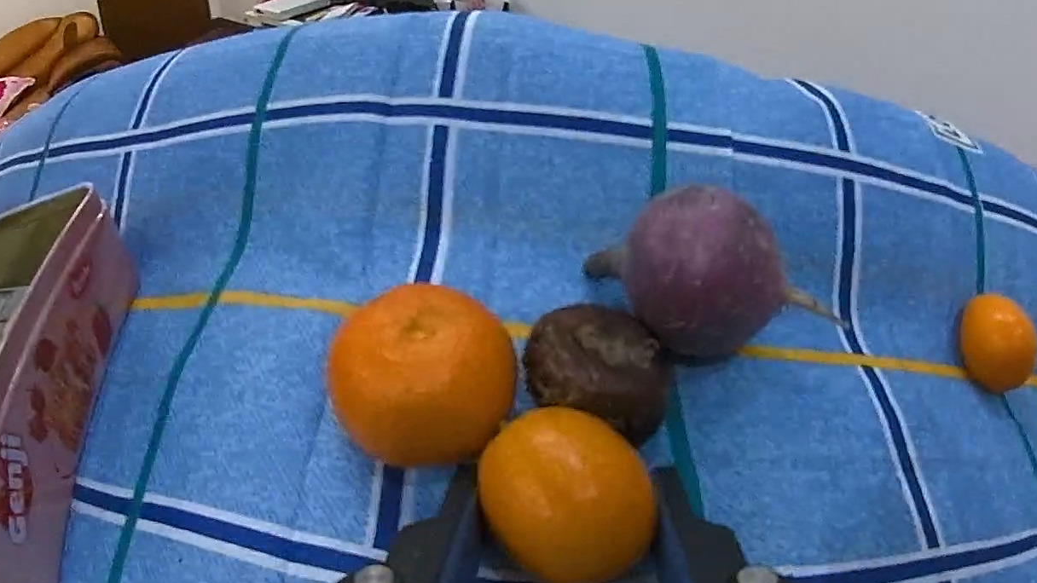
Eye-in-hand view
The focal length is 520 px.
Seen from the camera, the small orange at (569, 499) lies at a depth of 0.10 m.
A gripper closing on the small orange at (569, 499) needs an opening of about 0.04 m.
